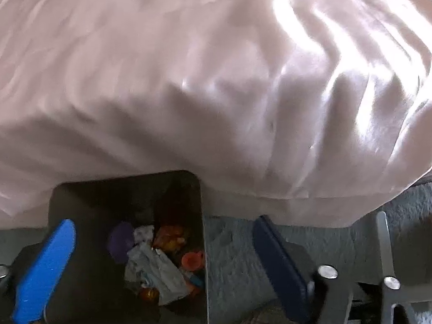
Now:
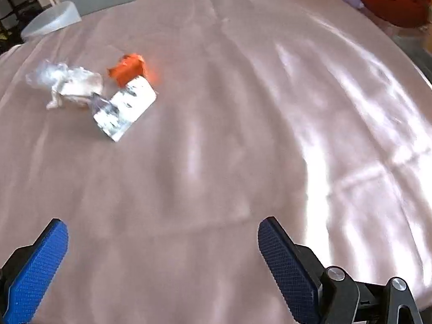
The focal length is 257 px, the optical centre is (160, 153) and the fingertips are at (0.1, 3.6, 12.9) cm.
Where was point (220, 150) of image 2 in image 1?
out of view
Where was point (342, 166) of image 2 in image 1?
out of view
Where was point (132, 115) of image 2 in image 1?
out of view
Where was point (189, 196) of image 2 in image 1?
out of view
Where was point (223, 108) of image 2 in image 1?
out of view
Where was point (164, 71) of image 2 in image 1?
out of view
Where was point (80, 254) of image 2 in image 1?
[63, 50]
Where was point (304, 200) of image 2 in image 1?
out of view
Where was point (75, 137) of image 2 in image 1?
out of view
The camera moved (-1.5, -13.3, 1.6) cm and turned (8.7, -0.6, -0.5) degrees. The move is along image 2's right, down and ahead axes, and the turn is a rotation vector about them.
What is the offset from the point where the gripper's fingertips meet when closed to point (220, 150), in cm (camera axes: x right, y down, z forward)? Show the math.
Match in image 1: out of view, so can't triangulate
Depth by eye ≈ 20.2 cm
Right of the camera ≈ 4.9 cm
Down from the camera ≈ -0.2 cm
From the fingertips = (right, down, depth) - fingertips = (4.9, -0.2, 20.2) - (0.1, 3.6, 12.9) = (4.8, -3.8, 7.3) cm
Between the fingers? no
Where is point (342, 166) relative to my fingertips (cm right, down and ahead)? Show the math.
Match in image 1: out of view, so can't triangulate
Depth by eye ≈ 16.3 cm
Right of the camera ≈ 14.2 cm
Down from the camera ≈ 1.0 cm
From the fingertips = (right, down, depth) - fingertips = (14.2, 1.0, 16.3) - (0.1, 3.6, 12.9) = (14.1, -2.6, 3.4) cm
Between the fingers? no
